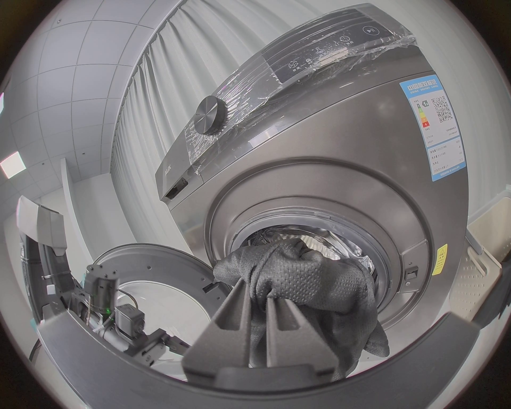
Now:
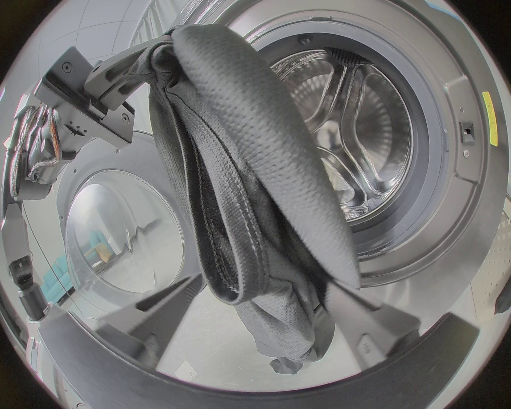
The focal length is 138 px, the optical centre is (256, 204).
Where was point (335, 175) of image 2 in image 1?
[323, 248]
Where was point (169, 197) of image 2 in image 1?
[199, 299]
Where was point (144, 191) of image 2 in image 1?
[178, 296]
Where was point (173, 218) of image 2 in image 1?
[204, 311]
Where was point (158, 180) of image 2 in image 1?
[189, 288]
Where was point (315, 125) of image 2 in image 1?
hidden
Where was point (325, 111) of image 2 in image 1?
hidden
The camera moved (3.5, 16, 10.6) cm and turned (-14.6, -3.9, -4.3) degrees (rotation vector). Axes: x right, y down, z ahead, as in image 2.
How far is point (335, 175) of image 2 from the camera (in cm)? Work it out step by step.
In image 1: (323, 248)
Lens distortion: too large to triangulate
Estimated depth ≈ 41.4 cm
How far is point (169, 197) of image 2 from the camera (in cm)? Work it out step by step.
In image 1: (199, 299)
Lens distortion: too large to triangulate
Estimated depth ≈ 24.5 cm
